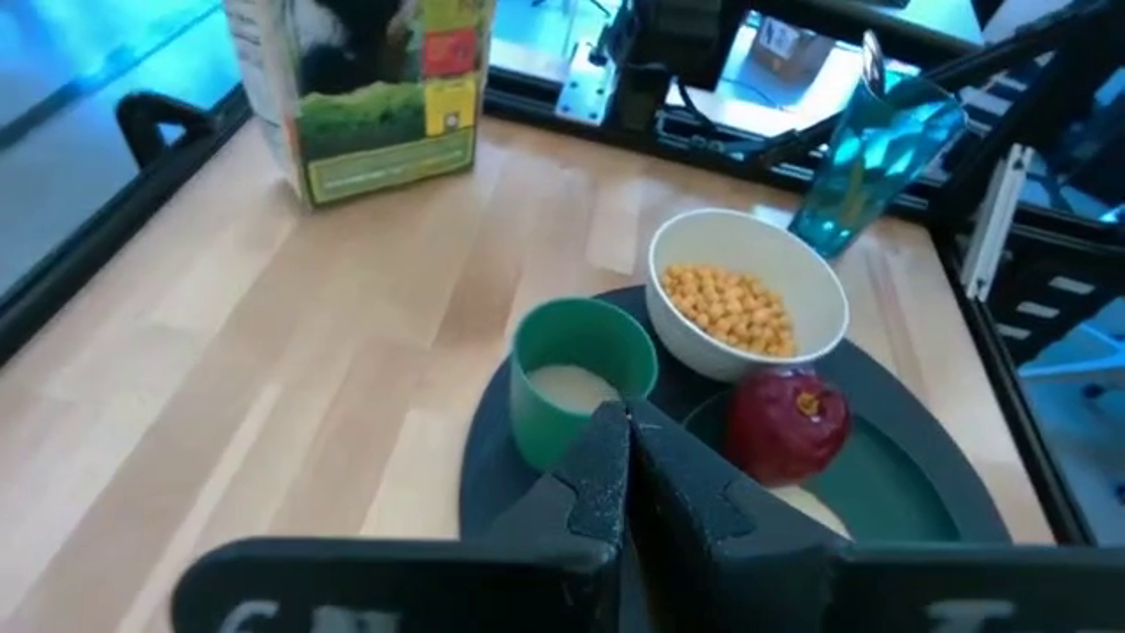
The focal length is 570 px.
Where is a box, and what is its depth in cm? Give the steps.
Location: (364, 69)
Edge pixels: (250, 102), (479, 102)
Size in pixels = 479 - 250 = 229 px
Real size: about 18.0 cm
Depth = focal length * real size / size in pixels = 570 * 18.0 / 229 = 44.8 cm
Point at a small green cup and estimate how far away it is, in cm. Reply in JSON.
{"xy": [580, 333], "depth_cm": 35.1}
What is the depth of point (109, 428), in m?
0.336
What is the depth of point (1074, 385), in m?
1.670
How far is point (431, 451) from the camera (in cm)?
36.6
